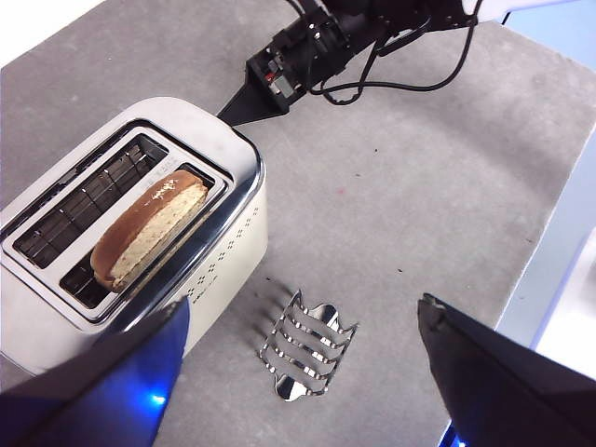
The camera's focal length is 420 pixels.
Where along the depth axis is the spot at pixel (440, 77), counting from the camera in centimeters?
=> 69.1
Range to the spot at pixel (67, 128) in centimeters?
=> 60.4
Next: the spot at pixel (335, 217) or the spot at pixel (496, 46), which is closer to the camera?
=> spot at pixel (335, 217)
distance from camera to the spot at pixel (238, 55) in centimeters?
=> 69.1
